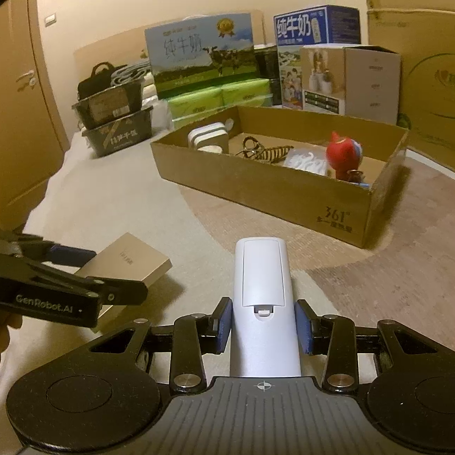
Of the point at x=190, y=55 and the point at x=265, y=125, the point at x=190, y=55 is higher.
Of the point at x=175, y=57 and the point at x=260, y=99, the point at x=260, y=99 is lower.
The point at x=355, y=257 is 0 centimeters above the tabletop.
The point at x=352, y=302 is 0 centimeters above the tabletop.
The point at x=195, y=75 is 13 centimeters above the tabletop.
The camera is 18 centimeters above the tabletop.
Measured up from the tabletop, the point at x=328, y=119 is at 5 centimeters.
